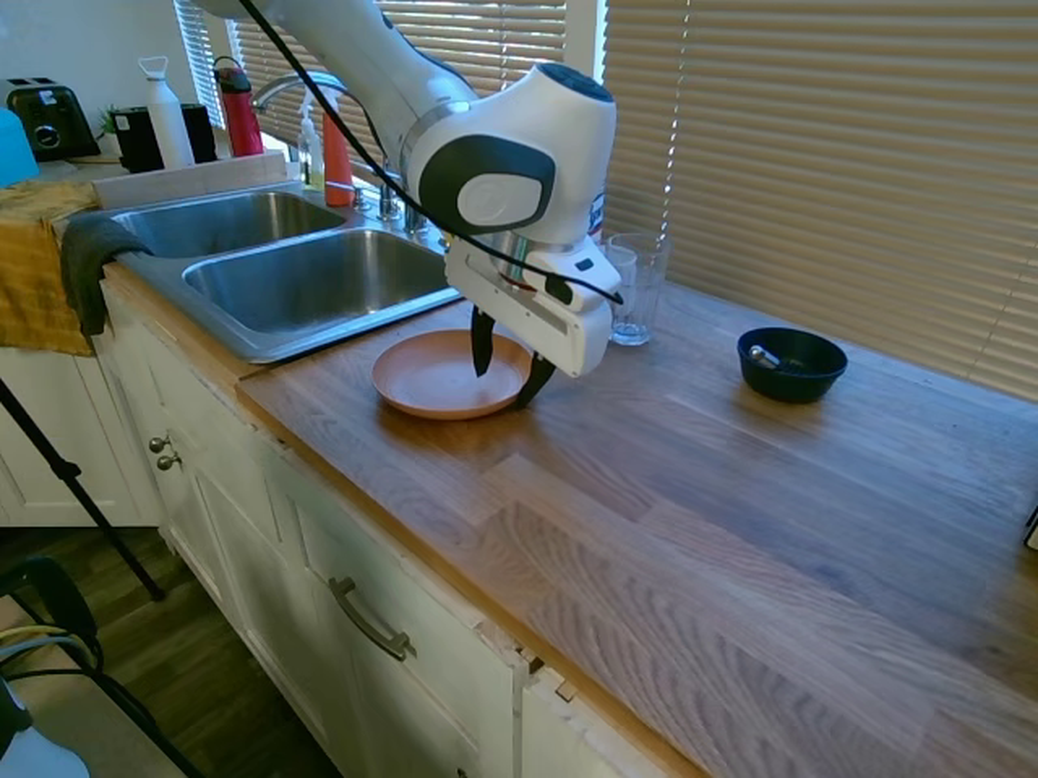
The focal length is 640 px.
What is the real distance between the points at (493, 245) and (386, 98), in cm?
15.2
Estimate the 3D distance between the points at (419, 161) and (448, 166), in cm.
2.7
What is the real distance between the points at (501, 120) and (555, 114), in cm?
4.2
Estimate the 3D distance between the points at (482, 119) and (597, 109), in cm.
9.1
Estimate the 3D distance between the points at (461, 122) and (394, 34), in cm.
10.6
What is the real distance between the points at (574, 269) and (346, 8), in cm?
26.6
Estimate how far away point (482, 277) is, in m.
0.65
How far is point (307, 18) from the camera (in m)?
0.45
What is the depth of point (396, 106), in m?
0.52
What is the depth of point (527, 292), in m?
0.61
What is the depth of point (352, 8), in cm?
46.6
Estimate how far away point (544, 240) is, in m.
0.56
